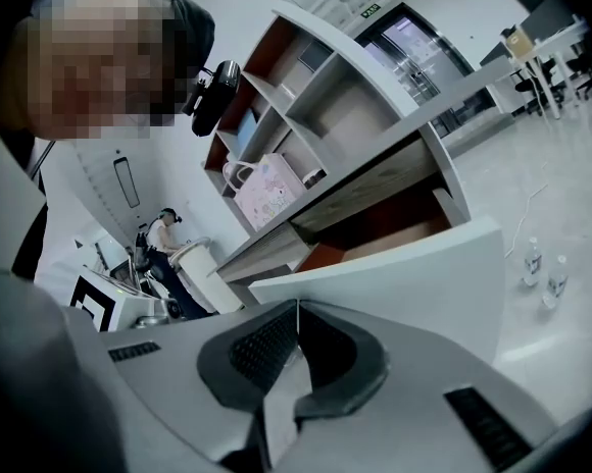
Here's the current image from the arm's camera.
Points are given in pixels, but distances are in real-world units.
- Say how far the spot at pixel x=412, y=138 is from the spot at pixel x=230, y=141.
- In the real scene, the spot at pixel x=412, y=138 and the spot at pixel x=230, y=141 are separated by 78.0 cm, point to point.
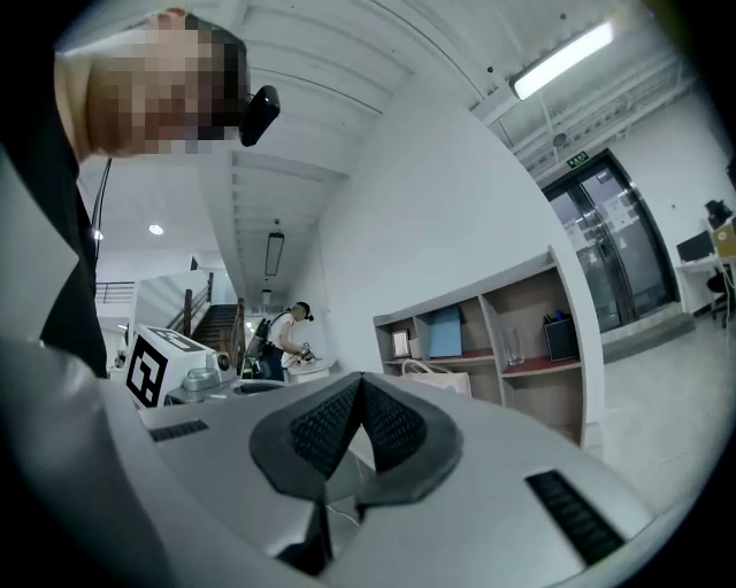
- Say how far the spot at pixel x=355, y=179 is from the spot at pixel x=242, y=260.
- In the real scene, the spot at pixel x=355, y=179 and the spot at pixel x=242, y=260 are separated by 249.4 cm, point to point.
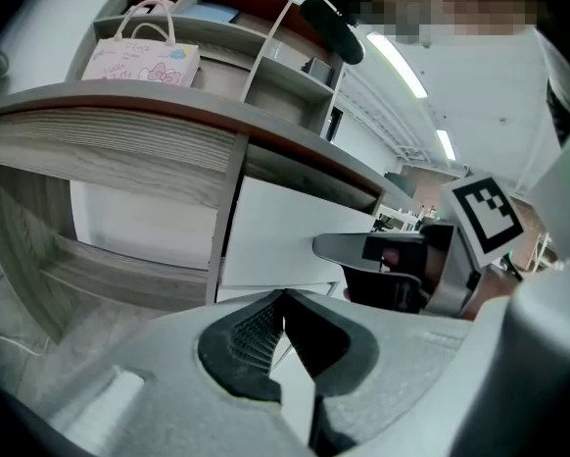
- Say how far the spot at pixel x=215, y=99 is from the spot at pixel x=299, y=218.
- In the real scene, the spot at pixel x=215, y=99 and the spot at pixel x=299, y=218 are separated by 11.6 cm, point to point.
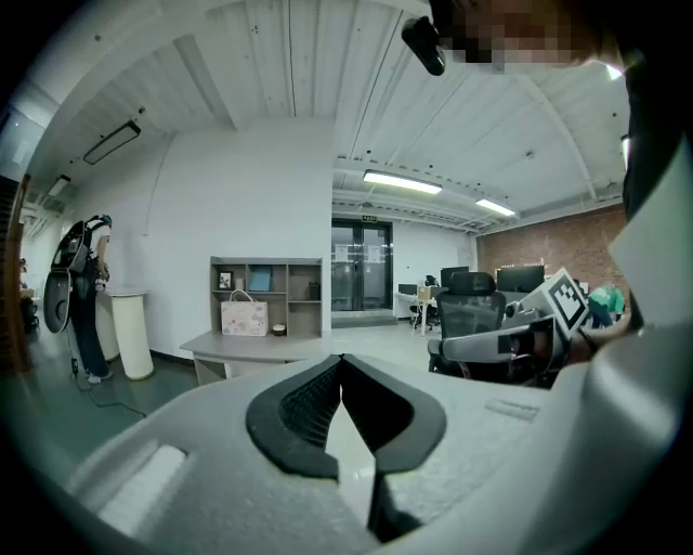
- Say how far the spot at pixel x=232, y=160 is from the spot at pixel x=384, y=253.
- In the real scene, the spot at pixel x=232, y=160 and the spot at pixel x=384, y=253 are separated by 374.6 cm, point to point.
